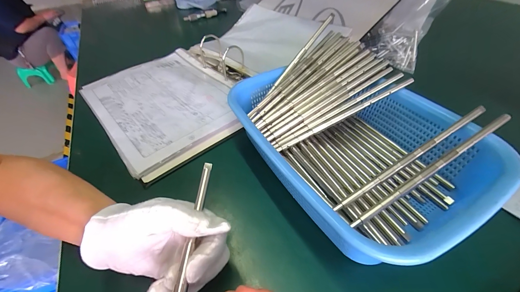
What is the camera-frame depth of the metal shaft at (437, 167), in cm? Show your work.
Edge pixels: (351, 226), (509, 115)
Real span parallel to the image plane ≈ 18.6 cm
Apparent span = √((509 - 351)² + (226 - 115)²) = 193 px
Focal length ≈ 230 px
Depth = focal length × real span / apparent span = 230 × 18.6 / 193 = 22.2 cm
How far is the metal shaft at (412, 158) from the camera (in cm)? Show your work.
Edge pixels: (333, 209), (484, 107)
Real span parallel to the image plane ≈ 18.7 cm
Apparent span = √((484 - 333)² + (209 - 107)²) = 182 px
Depth = focal length × real span / apparent span = 230 × 18.7 / 182 = 23.6 cm
